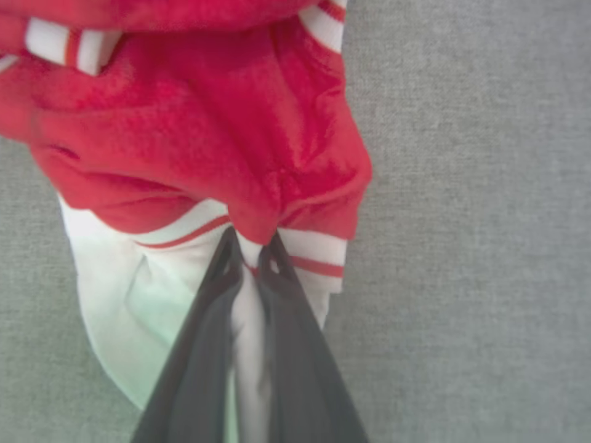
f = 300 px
Q1. Checking: how far is the point at x=353, y=70 from my camera right now (centimetres)? Format: JSON
A1. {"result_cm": 10.6}

Q2. What's the depth to the crumpled red jersey shirt at x=192, y=141 (centimetres)? Format: JSON
A2. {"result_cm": 8.2}

Q3. Depth-wise, the point at x=125, y=138 or the point at x=340, y=293: which comes first? Format: JSON
A3. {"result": "point at x=125, y=138"}

Q4. How far would I have to move to get from the point at x=59, y=283 to the crumpled red jersey shirt at x=192, y=141 in a straight line (centimetres)? Format: JSON
A4. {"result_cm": 7.5}

